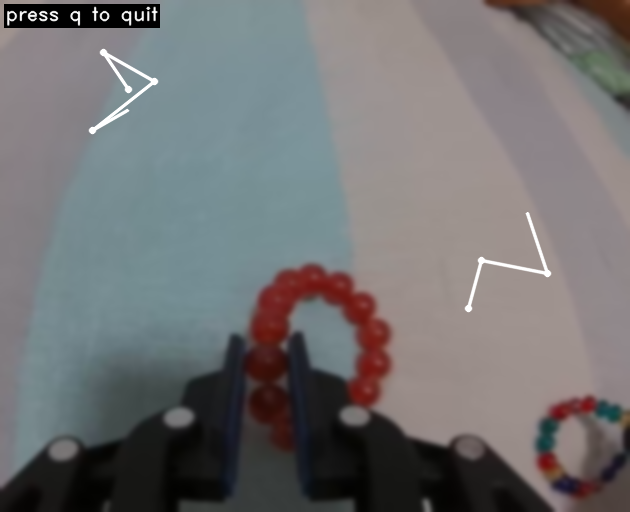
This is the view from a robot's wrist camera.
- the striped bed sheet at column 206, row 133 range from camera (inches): 8
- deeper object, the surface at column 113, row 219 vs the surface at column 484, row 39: surface at column 484, row 39
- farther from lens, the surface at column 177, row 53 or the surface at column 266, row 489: surface at column 177, row 53
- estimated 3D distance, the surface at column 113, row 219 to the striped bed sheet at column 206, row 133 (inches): 3
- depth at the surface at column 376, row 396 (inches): 6
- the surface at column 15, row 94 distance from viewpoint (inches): 7
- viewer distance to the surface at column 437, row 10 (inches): 16
